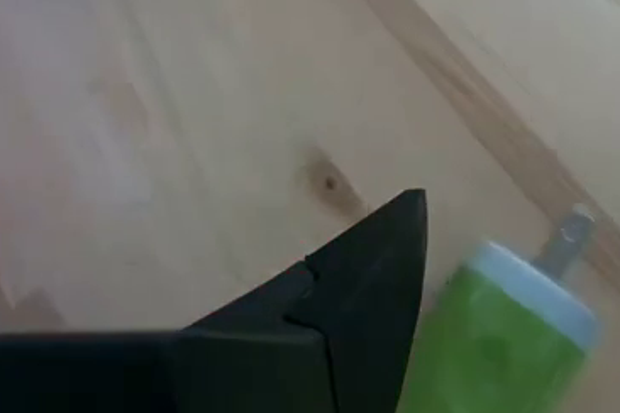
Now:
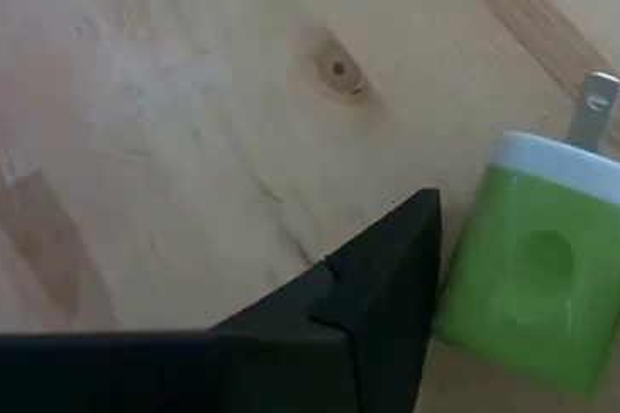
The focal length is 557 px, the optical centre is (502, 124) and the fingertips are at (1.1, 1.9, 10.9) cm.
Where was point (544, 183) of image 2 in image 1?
[504, 297]
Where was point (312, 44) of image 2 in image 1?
[307, 162]
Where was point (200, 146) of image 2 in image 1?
[198, 255]
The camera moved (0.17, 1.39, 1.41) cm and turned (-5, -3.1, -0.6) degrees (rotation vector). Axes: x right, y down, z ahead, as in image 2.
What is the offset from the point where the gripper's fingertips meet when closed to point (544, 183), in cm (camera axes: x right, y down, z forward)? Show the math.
Same point in image 1: (504, 297)
Lens distortion: small
Corrected for the turn = (504, 297) rotated by (5, 3.1, 0.6) degrees = (532, 245)
Disparity in y = 245 - 183 = 62 px
Pixels from centre = 245 - 124 = 121 px
Depth = (focal length · move down - pixels from centre · move ahead) / disparity = (557 · 1.39 - 121 · 1.41) / 62 = (774.23 - 170.61) / 62 = 603.62 / 62 = 9.7 cm
Right of the camera = (x - centre x) · depth / focal length = (544 - 502) · 9.7 / 557 = 0.7 cm
Down from the camera = (y - centre y) · depth / focal length = (183 - 124) · 9.7 / 557 = 1.0 cm
Offset = (right, down, depth) - fingertips = (0.7, 1.0, 9.7) - (1.1, 1.9, 10.9) = (-0.4, -0.9, -1.2) cm
Between the fingers? maybe
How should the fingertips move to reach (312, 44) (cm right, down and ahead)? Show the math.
Same point in image 1: (307, 162)
Lens distortion: small
Corrected for the turn = (307, 162) rotated by (5, 3.1, 0.6) degrees = (340, 111)
Disparity in y = 111 - 44 = 67 px
Pixels from centre = 111 - 124 = -13 px
Depth = (focal length · move down - pixels from centre · move ahead) / disparity = (557 · 1.39 - (-13) · 1.41) / 67 = (774.23 - (-18.33)) / 67 = 792.56 / 67 = 11.8 cm
Right of the camera = (x - centre x) · depth / focal length = (312 - 502) · 11.8 / 557 = -4.0 cm
Down from the camera = (y - centre y) · depth / focal length = (44 - 124) · 11.8 / 557 = -1.7 cm
Offset = (right, down, depth) - fingertips = (-4.0, -1.7, 11.8) - (1.1, 1.9, 10.9) = (-5.1, -3.6, 0.9) cm
Between the fingers? no
